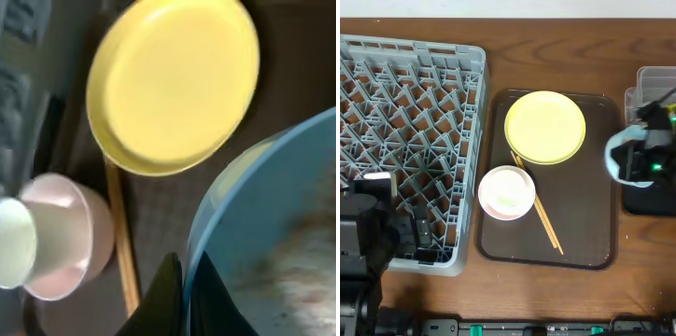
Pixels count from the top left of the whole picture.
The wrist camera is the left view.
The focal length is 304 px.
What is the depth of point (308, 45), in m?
0.24
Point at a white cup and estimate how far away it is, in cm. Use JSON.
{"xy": [9, 243], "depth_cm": 25.8}
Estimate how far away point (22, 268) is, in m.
0.25
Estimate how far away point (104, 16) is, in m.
0.36
